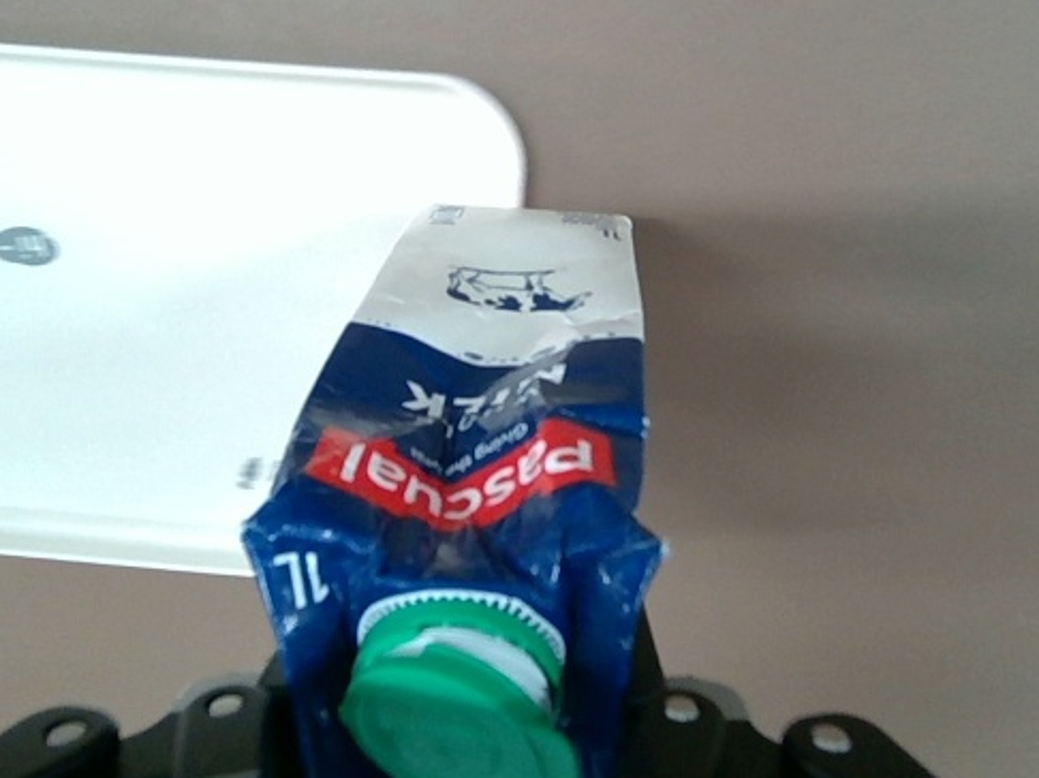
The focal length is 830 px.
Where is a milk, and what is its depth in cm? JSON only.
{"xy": [479, 464], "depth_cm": 13.4}
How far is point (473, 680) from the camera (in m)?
0.104
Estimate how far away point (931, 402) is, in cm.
34.7
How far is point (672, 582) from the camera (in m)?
0.378
